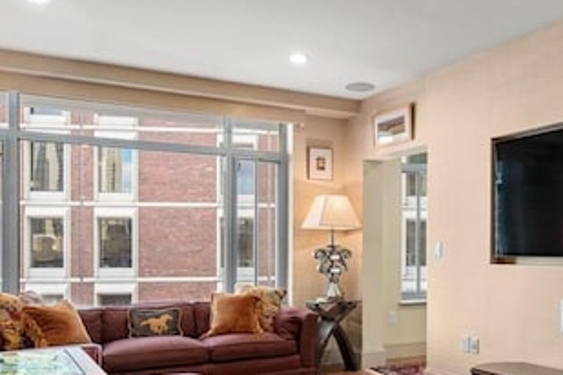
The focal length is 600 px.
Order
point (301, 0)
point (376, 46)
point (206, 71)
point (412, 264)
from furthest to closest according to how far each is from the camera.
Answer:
1. point (412, 264)
2. point (206, 71)
3. point (376, 46)
4. point (301, 0)

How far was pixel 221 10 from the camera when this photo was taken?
3.84 m

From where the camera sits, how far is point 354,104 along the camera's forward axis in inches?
231

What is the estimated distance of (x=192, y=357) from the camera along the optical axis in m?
4.40

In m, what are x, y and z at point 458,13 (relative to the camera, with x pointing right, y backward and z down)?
(1.08, -3.65, -1.04)

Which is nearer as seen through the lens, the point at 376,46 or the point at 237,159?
the point at 376,46

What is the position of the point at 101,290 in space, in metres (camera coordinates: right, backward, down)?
(-1.53, -5.42, 0.91)

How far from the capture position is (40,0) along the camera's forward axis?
12.7ft

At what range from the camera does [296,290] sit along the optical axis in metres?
5.76

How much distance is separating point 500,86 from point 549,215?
40.3 inches

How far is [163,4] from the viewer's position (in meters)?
3.81

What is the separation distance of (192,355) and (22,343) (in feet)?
3.54

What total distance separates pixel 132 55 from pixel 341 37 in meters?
1.62

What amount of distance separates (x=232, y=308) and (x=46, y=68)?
2260 millimetres

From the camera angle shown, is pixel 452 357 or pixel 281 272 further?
pixel 281 272

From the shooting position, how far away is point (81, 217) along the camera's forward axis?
5.42 meters

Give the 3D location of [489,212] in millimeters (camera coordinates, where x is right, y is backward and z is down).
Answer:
(1487, -4128, 171)

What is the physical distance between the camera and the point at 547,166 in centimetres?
367

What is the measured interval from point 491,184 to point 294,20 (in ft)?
5.67

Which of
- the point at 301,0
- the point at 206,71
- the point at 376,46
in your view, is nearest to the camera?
the point at 301,0

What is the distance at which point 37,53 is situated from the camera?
4909mm

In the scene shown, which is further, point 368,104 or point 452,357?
point 368,104

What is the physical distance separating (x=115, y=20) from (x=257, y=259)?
8.54 feet
